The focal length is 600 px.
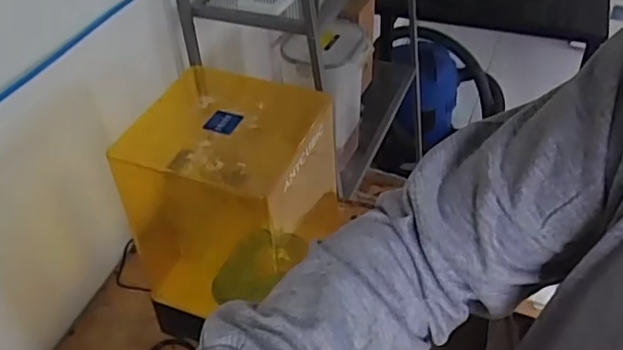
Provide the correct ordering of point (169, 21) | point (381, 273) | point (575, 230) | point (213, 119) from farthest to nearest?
point (169, 21), point (213, 119), point (381, 273), point (575, 230)

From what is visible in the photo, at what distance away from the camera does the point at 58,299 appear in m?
0.97

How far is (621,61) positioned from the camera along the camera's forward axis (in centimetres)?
30.3

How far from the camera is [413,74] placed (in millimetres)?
1521

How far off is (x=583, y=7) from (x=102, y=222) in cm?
127.8

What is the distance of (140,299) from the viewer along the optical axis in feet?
3.25

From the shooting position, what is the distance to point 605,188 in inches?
11.96

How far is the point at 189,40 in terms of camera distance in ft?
3.57

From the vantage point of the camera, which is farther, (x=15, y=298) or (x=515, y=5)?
(x=515, y=5)

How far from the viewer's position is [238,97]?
771mm

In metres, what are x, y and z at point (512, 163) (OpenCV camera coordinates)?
(0.116, -0.007, 0.347)

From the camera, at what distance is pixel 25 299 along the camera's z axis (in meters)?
0.91

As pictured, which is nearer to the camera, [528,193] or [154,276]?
[528,193]

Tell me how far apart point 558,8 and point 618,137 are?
140.1 cm

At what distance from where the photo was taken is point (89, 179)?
96.3cm

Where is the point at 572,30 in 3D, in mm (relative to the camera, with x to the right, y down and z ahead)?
(669, -370, 1546)

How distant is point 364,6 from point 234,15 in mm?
400

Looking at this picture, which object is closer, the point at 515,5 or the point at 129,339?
the point at 129,339

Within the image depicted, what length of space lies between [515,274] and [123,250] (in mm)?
852

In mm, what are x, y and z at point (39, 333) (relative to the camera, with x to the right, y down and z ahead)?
(-424, 248, 941)

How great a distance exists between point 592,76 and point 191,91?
0.56 m

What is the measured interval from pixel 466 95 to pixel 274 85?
4.543 ft

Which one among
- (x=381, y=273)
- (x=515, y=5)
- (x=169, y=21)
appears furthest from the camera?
(x=515, y=5)
